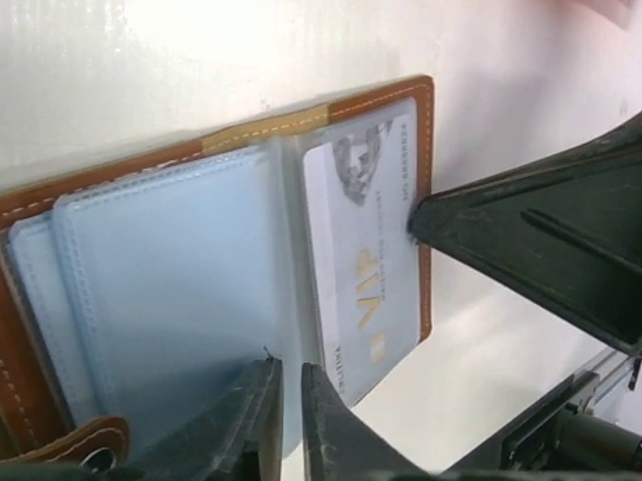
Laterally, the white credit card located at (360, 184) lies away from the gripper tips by 0.8 in to the right.
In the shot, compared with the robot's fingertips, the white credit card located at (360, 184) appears higher.
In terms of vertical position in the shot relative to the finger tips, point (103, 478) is further down.
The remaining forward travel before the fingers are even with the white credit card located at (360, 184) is 2.0 in.
